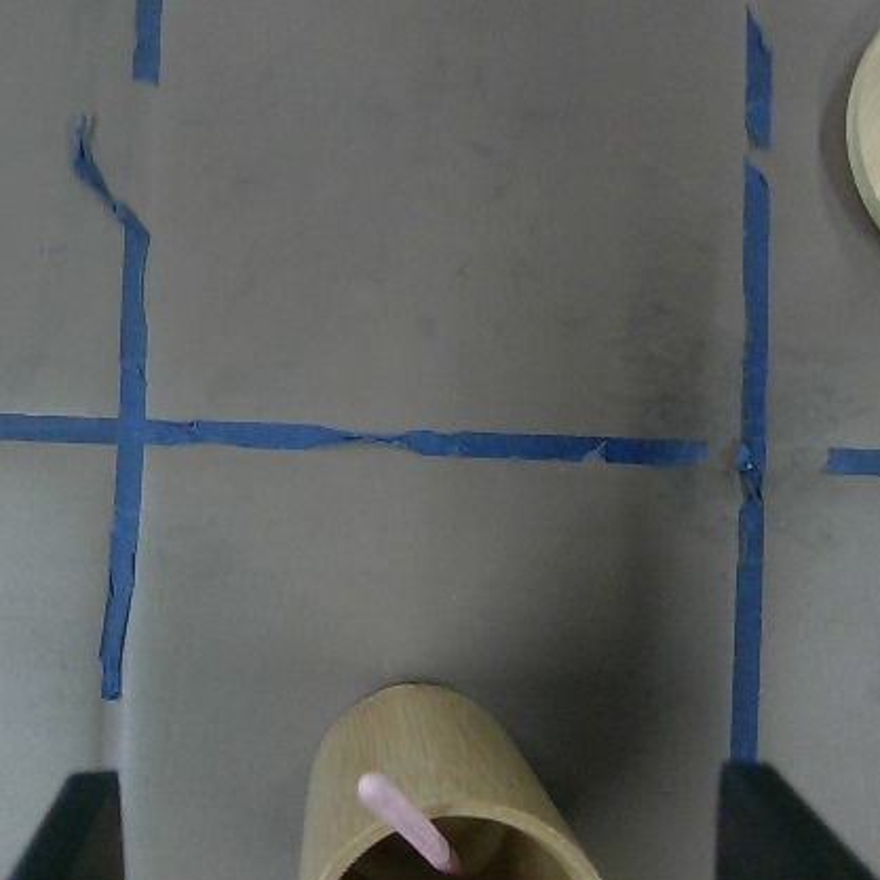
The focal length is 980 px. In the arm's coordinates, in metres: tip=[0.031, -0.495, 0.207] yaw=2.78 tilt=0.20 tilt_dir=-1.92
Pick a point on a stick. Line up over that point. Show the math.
Stick: at (404, 817)
Going straight down, the gripper lands at: (378, 651)
Error right in the picture: about 0.002 m
Error up in the picture: about -0.026 m
Picture right, in the arm's axes = (cos(yaw), sin(yaw)) = (cos(2.78), sin(2.78)) = (-0.935, 0.354)
Picture up, in the arm's axes = (-sin(yaw), cos(yaw)) = (-0.354, -0.935)
Move = error right * picture right + error up * picture up = 0.002 * (-0.935, 0.354) + (-0.026) * (-0.354, -0.935) = (0.007, 0.025) m
Target = tip + move = (0.031, -0.495) + (0.007, 0.025) = (0.038, -0.470) m
Distance to move = sqrt(0.007^2 + 0.025^2) = 0.026 m
Lined up to begin with (within 0.02 m)? 0.026 >= 0.02, so no
